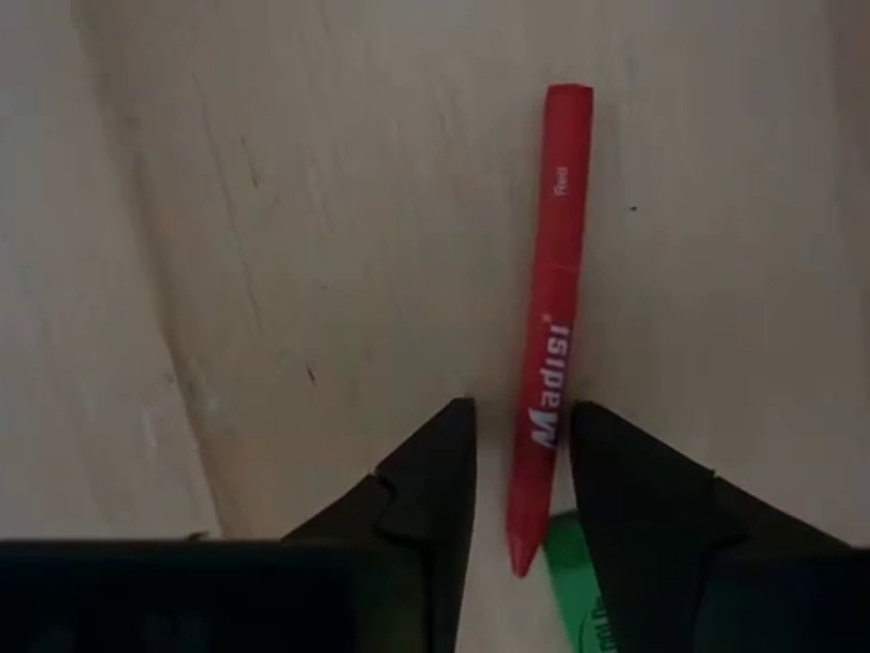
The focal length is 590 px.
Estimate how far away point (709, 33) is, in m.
0.10
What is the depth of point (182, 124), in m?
0.10
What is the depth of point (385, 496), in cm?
6.9
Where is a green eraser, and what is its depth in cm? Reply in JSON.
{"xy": [568, 554], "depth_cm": 11.5}
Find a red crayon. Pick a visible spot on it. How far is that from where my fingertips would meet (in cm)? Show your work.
Where the fingertips would meet: pixel (534, 434), depth ≈ 11.0 cm
Red crayon: pixel (568, 98), depth ≈ 9.7 cm
Forward = object depth - fingertip depth = 9.7 - 11.0 = -1.3 cm
Right of the fingertips ≈ 0.5 cm
Down from the fingertips ≈ -5.8 cm
Straight-line distance = √(forward² + right² + down²) = √((-1.3)² + 0.5² + (-5.8)²) = 6.0 cm
